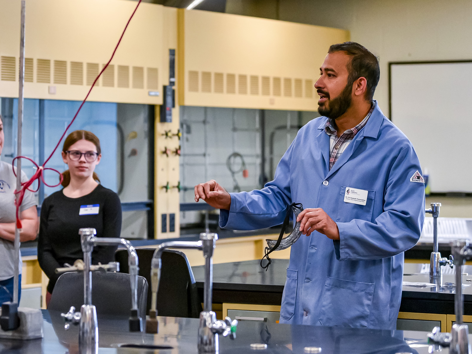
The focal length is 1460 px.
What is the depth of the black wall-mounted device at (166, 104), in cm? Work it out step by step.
Edge pixels: (168, 85), (167, 122)
True span ≈ 23.9 cm
Span in the image = √((168 − 167)² + (122 − 85)²) = 37 px
Distance from the camera = focal length × true span ÷ span in the image = 1460 × 23.9 ÷ 37 = 943.1 cm
